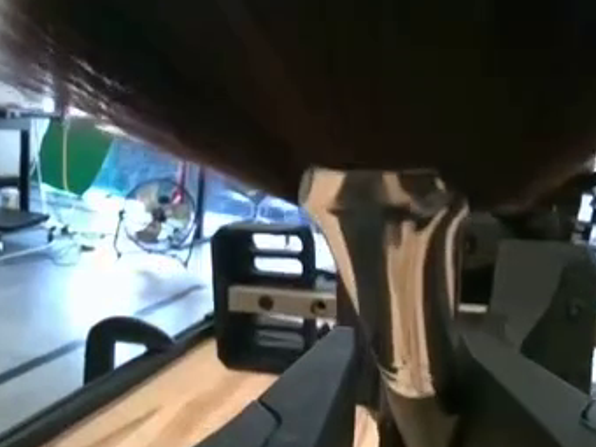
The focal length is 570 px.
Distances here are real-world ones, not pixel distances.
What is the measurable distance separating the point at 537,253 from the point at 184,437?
1.432ft

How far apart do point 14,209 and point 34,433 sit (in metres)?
4.147

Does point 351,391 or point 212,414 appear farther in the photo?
point 212,414

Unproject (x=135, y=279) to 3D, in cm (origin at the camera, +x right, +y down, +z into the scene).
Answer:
(-102.3, 36.4, 373.7)

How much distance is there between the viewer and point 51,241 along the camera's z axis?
4231 mm

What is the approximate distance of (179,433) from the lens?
0.526m

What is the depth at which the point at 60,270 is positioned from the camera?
12.329 ft

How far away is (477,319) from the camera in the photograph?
157 mm

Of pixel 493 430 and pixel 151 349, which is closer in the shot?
pixel 493 430

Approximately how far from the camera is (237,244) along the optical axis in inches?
8.33

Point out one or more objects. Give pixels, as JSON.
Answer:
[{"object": "fluffy brush", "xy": [390, 67]}]

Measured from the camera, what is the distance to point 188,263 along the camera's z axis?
13.810ft

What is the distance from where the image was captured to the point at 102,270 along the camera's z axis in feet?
12.610

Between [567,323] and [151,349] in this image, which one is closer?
[567,323]

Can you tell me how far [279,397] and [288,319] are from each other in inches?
5.24

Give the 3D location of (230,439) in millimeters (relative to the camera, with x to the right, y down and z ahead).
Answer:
(-8, 25, 65)

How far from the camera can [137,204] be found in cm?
441.5

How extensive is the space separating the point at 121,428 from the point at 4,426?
5.677 ft
